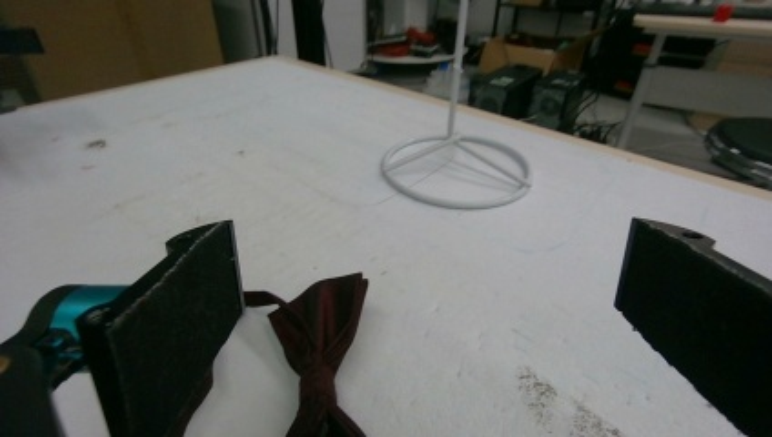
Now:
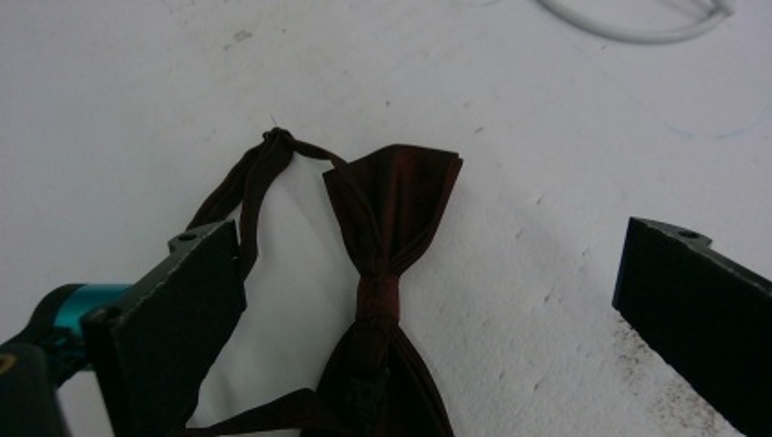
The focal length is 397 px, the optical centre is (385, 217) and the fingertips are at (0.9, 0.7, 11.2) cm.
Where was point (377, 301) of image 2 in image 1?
[314, 383]
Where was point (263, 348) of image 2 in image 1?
out of view
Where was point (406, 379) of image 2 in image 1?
out of view
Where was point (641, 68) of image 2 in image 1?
[488, 221]
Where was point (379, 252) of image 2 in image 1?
[313, 348]
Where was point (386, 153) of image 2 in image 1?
[313, 288]
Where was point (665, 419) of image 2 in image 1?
out of view
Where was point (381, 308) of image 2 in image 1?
[318, 388]
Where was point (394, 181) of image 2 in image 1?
[320, 303]
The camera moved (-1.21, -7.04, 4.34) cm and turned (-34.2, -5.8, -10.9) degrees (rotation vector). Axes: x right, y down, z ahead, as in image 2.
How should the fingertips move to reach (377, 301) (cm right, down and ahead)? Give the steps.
Match in image 1: (314, 383)
Lens distortion: small
Without the rotation = (314, 383) rotated by (34.2, 5.8, 10.9) degrees = (352, 125)
Parallax in y = 125 - 301 = -176 px
Pixels from centre = 125 - 217 = -92 px
Depth = (focal length * move down - pixels from centre * move ahead) / parallax = (397 * (-7.04) - (-92) * 4.34) / (-176) = (-2794.88 - (-399.28)) / (-176) = -2395.6 / (-176) = 13.6 cm
Right of the camera = (x - centre x) * depth / focal length = (377 - 385) * 13.6 / 397 = -0.3 cm
Down from the camera = (y - centre y) * depth / focal length = (301 - 217) * 13.6 / 397 = 2.9 cm
From the fingertips = (right, down, depth) - fingertips = (-0.3, 2.9, 13.6) - (0.9, 0.7, 11.2) = (-1.2, 2.2, 2.4) cm
Is that point where the fingertips would close? no
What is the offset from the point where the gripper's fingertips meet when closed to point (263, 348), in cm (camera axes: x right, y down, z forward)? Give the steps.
Match in image 1: out of view, so can't triangulate
Depth by eye ≈ 15.0 cm
Right of the camera = (x - centre x) * depth / focal length = (263 - 385) * 15.0 / 397 = -4.6 cm
Down from the camera = (y - centre y) * depth / focal length = (348 - 217) * 15.0 / 397 = 4.9 cm
From the fingertips = (right, down, depth) - fingertips = (-4.6, 4.9, 15.0) - (0.9, 0.7, 11.2) = (-5.5, 4.2, 3.8) cm
Is that point where the fingertips would close? no
